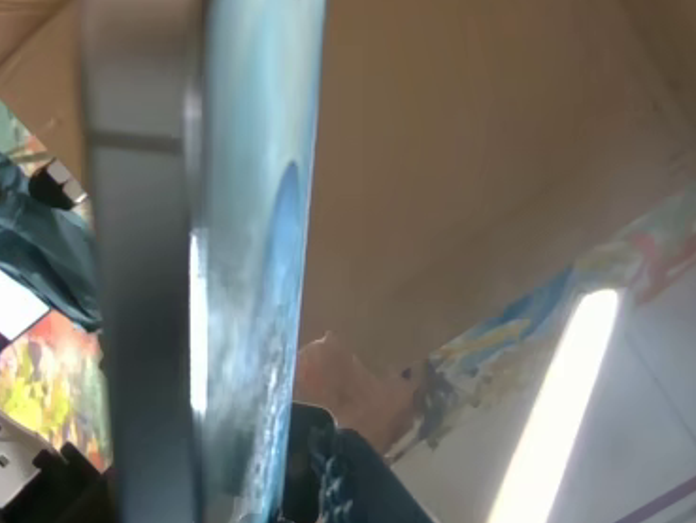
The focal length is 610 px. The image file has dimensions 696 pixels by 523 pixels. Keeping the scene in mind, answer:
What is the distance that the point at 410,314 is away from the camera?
3.450 feet

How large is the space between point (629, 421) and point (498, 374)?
644 millimetres

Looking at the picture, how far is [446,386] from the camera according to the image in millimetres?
3476

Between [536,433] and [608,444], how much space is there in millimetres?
486

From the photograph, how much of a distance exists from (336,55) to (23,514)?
2.296 ft

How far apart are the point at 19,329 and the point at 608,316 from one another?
109.42 inches

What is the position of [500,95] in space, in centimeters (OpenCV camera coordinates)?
(22.2, -24.7, 93.4)

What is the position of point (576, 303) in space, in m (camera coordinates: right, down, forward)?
(1.191, 0.215, 3.441)

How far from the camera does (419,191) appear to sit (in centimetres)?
96.9

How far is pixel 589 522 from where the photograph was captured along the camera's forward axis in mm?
3210

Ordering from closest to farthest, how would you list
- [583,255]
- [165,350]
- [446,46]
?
[165,350], [446,46], [583,255]

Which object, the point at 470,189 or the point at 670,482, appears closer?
the point at 470,189

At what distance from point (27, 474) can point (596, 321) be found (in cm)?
312.7

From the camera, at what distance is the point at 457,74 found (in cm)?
91.2

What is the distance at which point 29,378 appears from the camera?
2.566 metres

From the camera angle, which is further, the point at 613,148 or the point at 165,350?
the point at 613,148

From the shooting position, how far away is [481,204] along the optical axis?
0.993 meters

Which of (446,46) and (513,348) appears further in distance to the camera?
(513,348)

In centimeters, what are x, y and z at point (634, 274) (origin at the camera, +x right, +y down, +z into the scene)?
(154.5, 6.6, 357.6)

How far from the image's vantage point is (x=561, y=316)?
3441mm

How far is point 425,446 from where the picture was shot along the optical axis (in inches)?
140.15

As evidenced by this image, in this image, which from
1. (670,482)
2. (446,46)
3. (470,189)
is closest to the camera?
(446,46)

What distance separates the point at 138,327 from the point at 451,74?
922mm
